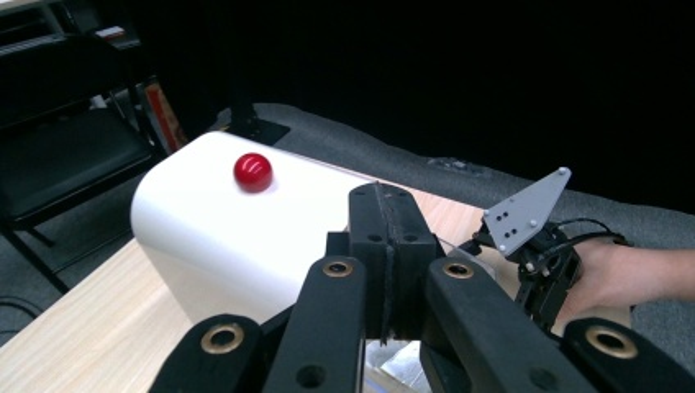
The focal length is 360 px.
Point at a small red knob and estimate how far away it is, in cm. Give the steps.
Position in the image: (251, 167)
Opposite edges: (253, 153), (253, 192)
Span in the image = 192 − 153 = 39 px
Physical span ≈ 2.6 cm
Depth = focal length × physical span ÷ span in the image = 360 × 2.6 ÷ 39 = 24.0 cm
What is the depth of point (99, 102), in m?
1.801
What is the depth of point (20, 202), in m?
0.914
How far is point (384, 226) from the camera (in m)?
0.093
